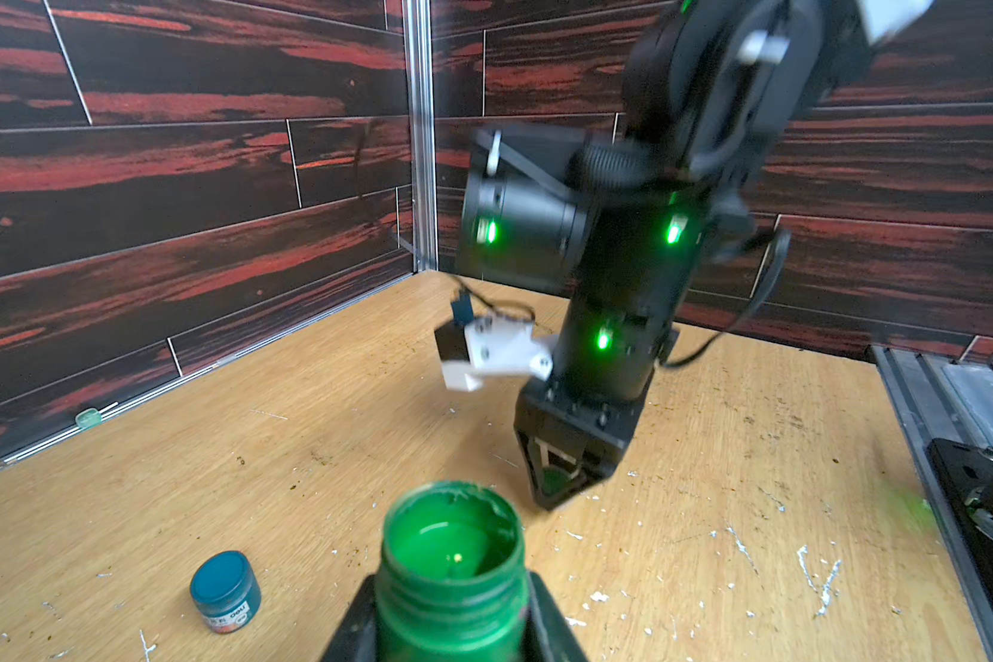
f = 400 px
### Would pushing the lidless green paint jar at pixel (451, 588) to the left, as seen from the camera, move it toward the blue jar at pixel (224, 588)?
[A] no
[B] yes
B

### If the camera's view of one object were obstructed by the other after lining them up, which would be doing the obstructing, the blue jar at pixel (224, 588) or the lidless green paint jar at pixel (451, 588)?
[A] the blue jar
[B] the lidless green paint jar
B

### In standard pixel coordinates, does the blue jar at pixel (224, 588) have a larger x-coordinate than the lidless green paint jar at pixel (451, 588)?
[A] yes
[B] no
B

